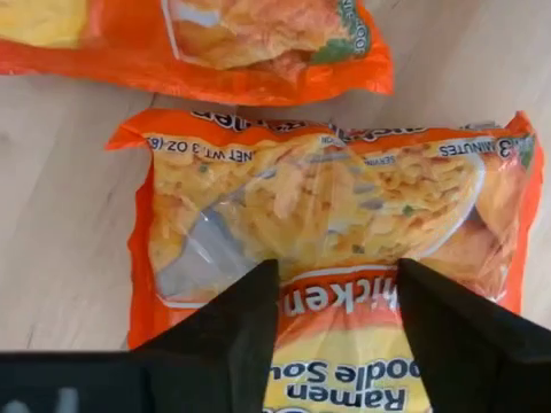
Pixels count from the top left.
**Question:** What distance is the orange packet at pixel <333, 230> from the camera at? Measure in mm. A rough figure will do.
**Answer:** I'd say 95 millimetres.

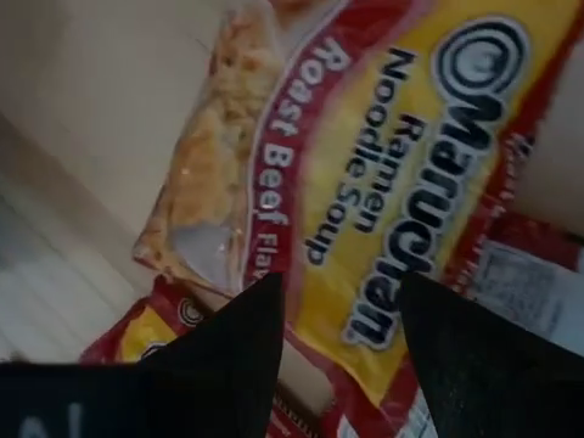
**Question:** What distance is pixel <279, 167> from the camera at? Measure in mm. A rough figure will do.
**Answer:** I'd say 131 millimetres.

